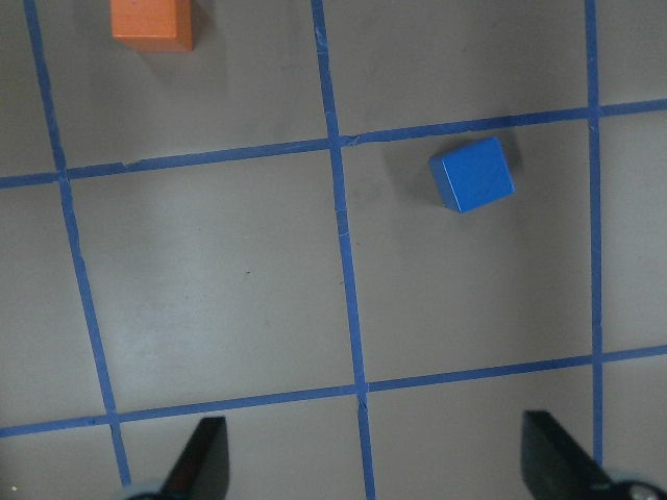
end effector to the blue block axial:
24.8 centimeters
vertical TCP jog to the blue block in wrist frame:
9.3 centimeters up
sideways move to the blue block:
9.8 centimeters to the right
